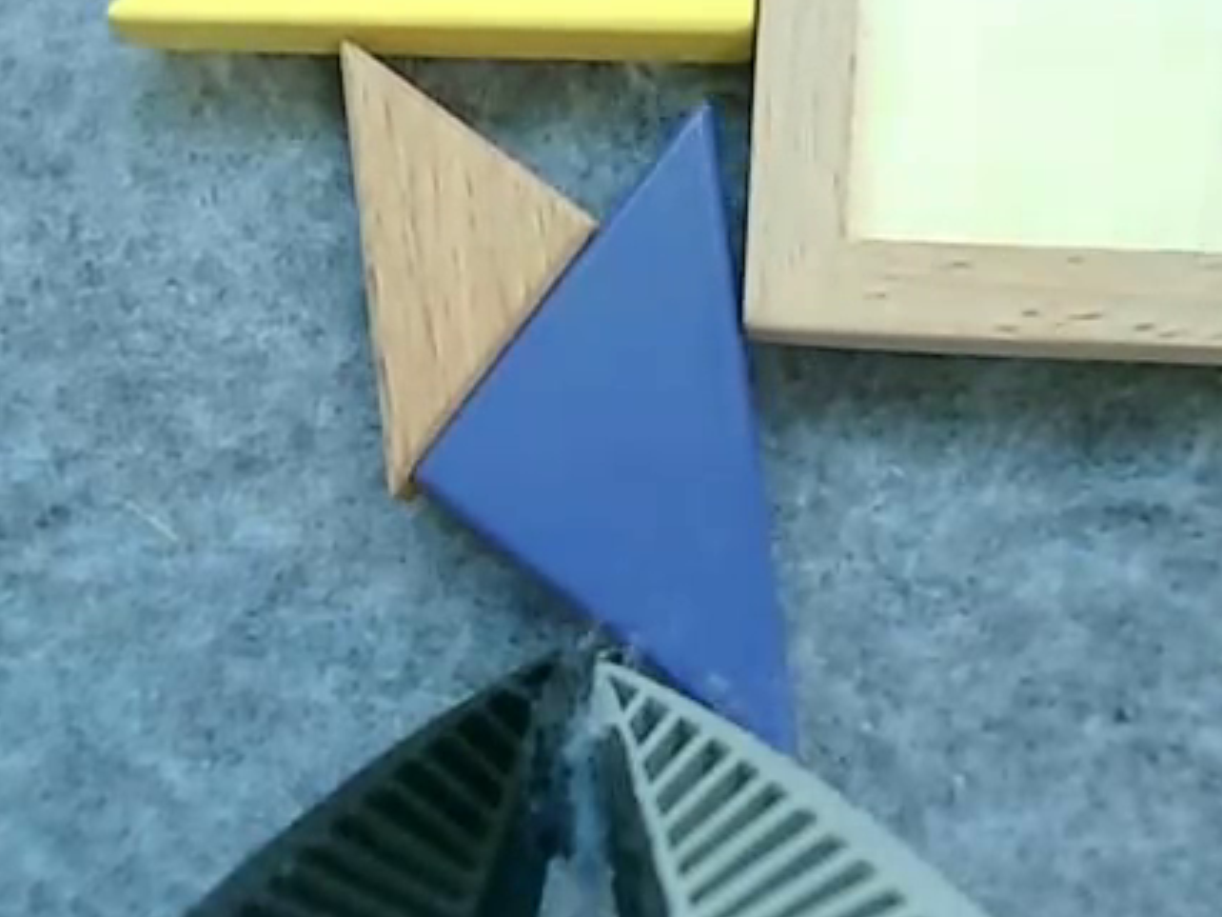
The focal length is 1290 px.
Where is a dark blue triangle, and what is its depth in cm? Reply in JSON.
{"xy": [603, 452], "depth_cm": 12.7}
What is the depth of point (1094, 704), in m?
0.129
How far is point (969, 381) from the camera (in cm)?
13.3
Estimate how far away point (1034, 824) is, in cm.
12.9
